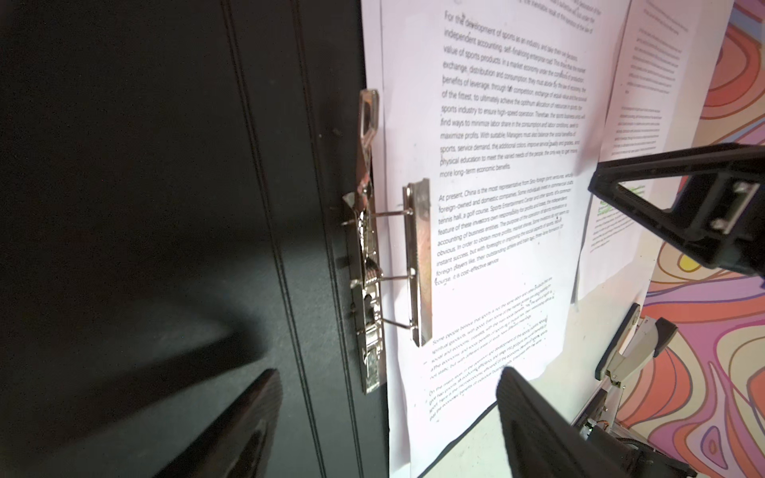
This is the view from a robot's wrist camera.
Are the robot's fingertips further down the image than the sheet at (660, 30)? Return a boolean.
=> True.
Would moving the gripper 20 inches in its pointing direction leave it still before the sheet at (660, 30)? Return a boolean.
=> false
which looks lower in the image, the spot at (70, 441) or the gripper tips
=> The spot at (70, 441) is lower in the image.
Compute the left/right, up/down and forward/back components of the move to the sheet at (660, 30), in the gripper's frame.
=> The fingertips will meet the sheet at (660, 30) after a gripper-frame move of 26.4 centimetres to the right, 13.6 centimetres up and 24.2 centimetres forward.
